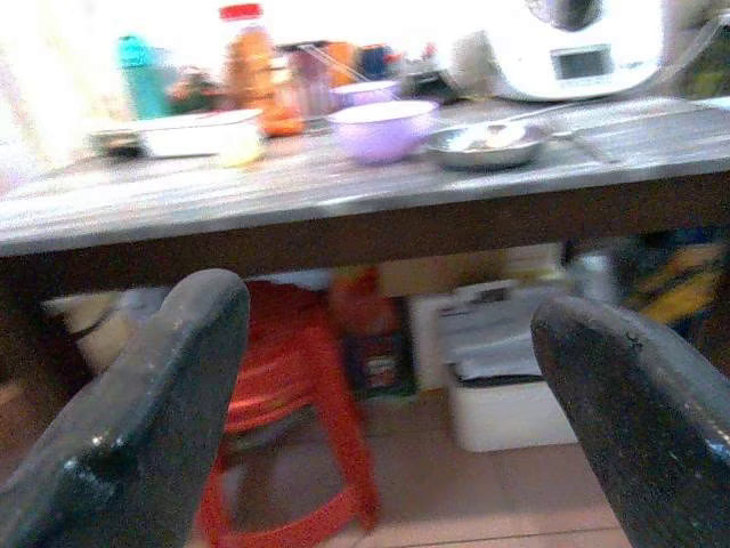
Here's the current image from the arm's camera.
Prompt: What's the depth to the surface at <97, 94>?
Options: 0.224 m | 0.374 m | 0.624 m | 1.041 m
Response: 1.041 m

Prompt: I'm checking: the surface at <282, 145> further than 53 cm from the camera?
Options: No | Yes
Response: Yes

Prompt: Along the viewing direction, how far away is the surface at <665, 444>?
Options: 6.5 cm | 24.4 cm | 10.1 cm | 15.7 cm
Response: 6.5 cm

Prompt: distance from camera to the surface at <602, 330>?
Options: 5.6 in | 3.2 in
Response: 3.2 in

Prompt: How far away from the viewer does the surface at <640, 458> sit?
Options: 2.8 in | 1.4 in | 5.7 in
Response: 2.8 in

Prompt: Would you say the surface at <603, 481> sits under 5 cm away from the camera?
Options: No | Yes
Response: No

